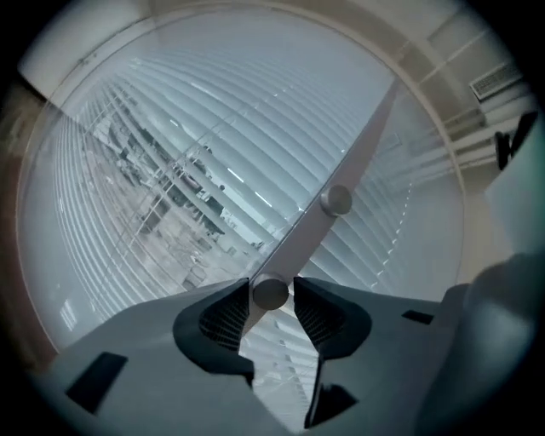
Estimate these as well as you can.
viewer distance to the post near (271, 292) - 91 mm
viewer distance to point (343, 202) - 103 mm
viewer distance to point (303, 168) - 156 mm
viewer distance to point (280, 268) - 102 mm
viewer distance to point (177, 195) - 126 mm
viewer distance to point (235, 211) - 136 mm
